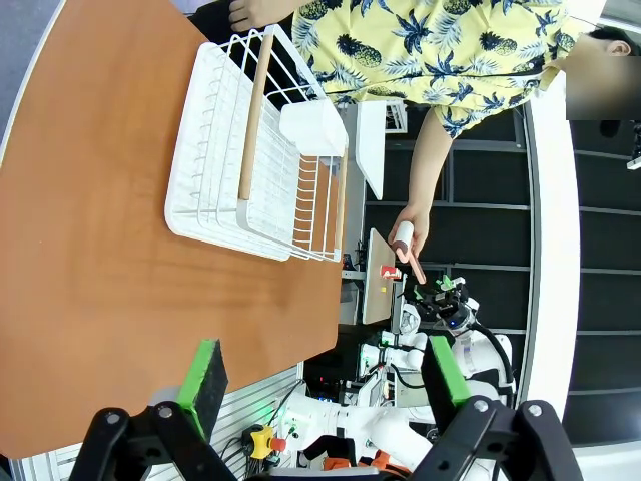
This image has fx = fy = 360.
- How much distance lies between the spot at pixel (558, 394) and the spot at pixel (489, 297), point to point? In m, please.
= 1.113
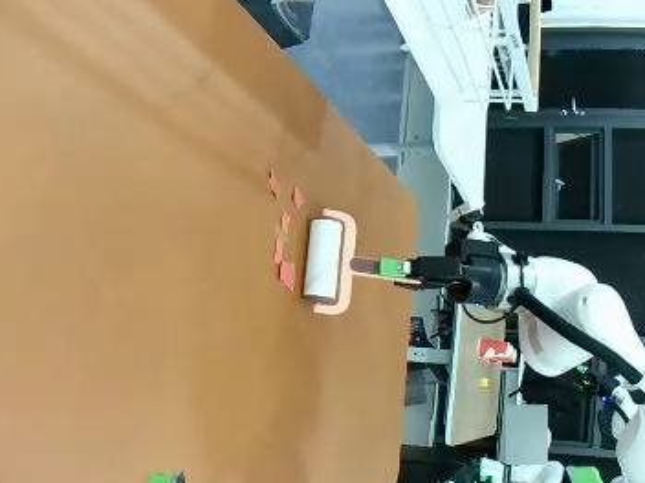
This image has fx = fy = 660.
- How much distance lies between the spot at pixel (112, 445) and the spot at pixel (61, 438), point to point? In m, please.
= 0.061
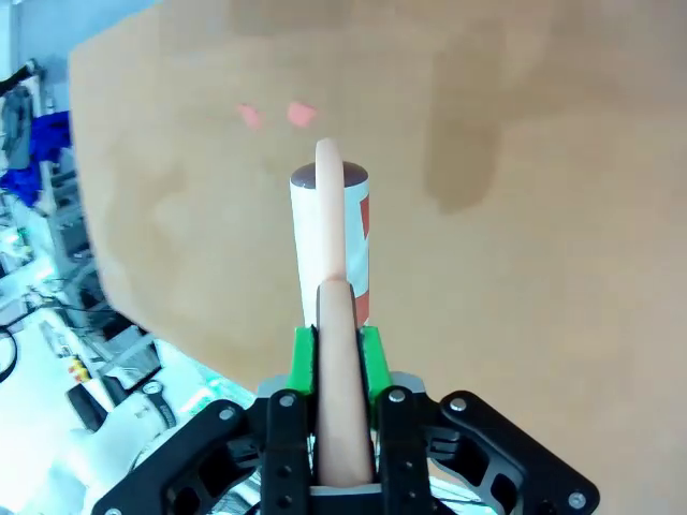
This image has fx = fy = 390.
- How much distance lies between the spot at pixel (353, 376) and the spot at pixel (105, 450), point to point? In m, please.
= 0.781
